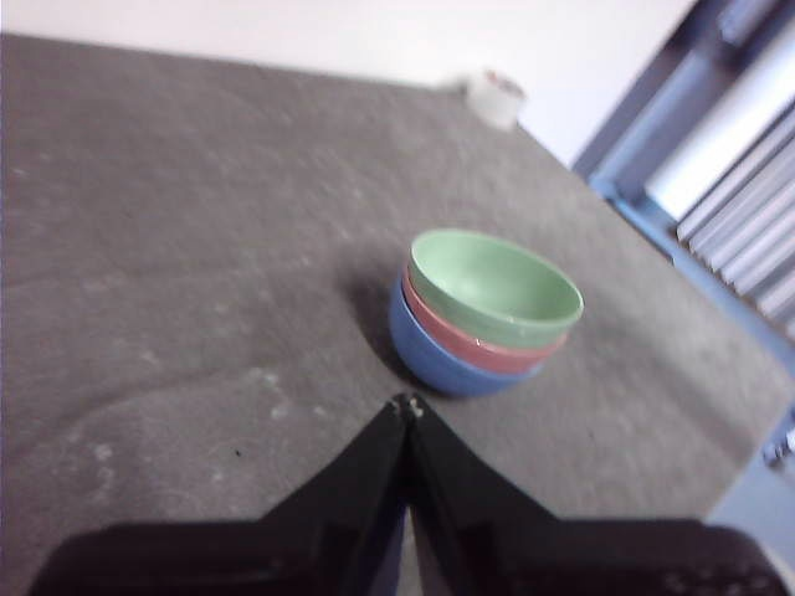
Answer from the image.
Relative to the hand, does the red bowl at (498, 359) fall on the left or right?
Right
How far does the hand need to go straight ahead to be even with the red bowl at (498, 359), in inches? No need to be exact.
11 inches
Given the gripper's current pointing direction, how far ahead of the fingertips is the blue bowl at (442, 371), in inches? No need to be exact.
11 inches
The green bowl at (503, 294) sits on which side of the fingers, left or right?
Right
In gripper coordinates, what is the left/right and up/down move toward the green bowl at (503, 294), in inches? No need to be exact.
4 inches to the right, 5 inches down
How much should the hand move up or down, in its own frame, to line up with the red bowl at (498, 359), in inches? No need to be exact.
5 inches down
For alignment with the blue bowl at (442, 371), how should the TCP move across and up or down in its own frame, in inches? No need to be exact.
1 inch to the right, 6 inches down
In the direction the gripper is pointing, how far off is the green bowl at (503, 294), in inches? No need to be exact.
16 inches
